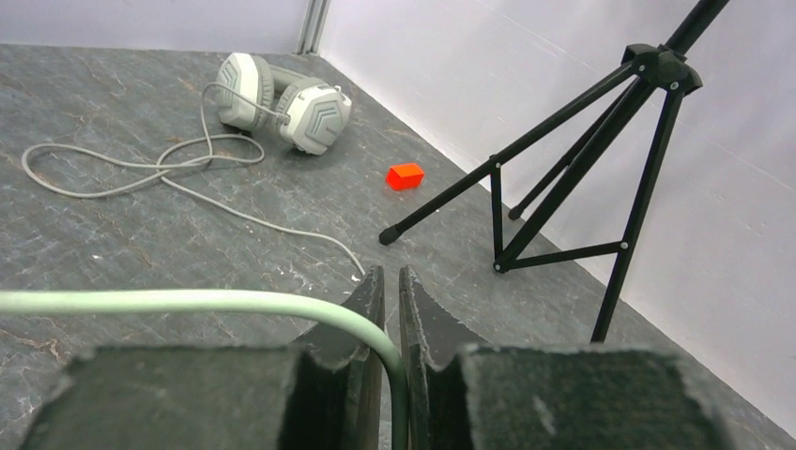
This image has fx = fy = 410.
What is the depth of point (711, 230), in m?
0.533
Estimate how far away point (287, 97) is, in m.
0.483
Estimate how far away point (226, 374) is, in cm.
3.3
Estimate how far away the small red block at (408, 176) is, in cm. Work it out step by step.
Actual size ≈ 5.8 cm
Endpoints: (385, 179), (424, 174)
Size in the image = √((424 - 385)² + (179 - 174)²) = 39 px
Distance = focal length · actual size / size in the image = 410 · 5.8 / 39 = 61.0 cm
